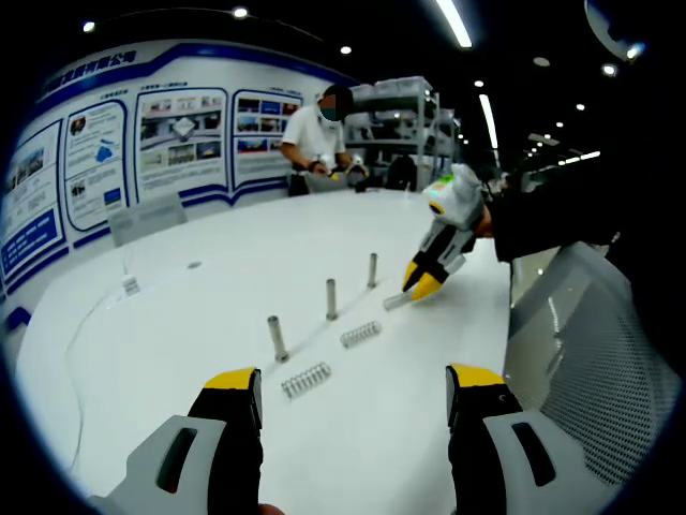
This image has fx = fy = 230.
How far away does point (379, 152) sit from the point where this was shot?
294.4 cm
how far point (321, 235) from point (480, 243)
49.2 cm
At which pixel can you see a person, and how far away, in cm?
(318, 133), 139.9 cm
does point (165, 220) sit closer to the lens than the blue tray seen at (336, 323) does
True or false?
Not in frame
